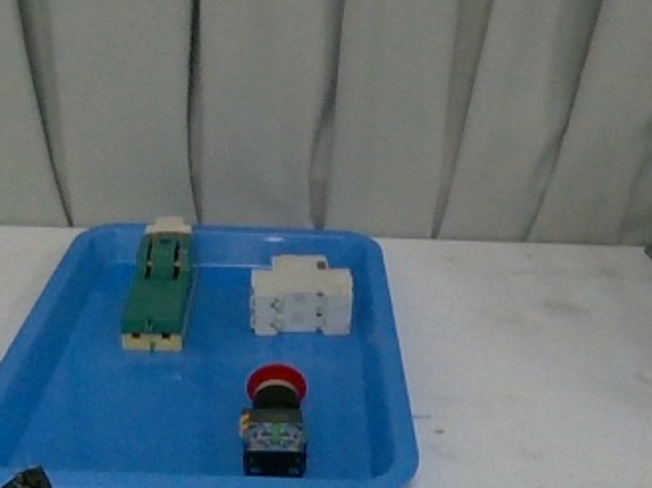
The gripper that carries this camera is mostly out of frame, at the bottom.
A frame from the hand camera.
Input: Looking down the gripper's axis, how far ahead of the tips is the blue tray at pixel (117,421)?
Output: About 32.9 centimetres.
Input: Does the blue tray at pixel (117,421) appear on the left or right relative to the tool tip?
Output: Left.
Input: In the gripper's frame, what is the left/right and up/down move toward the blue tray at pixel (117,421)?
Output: Left: 11.9 centimetres, then down: 24.5 centimetres.
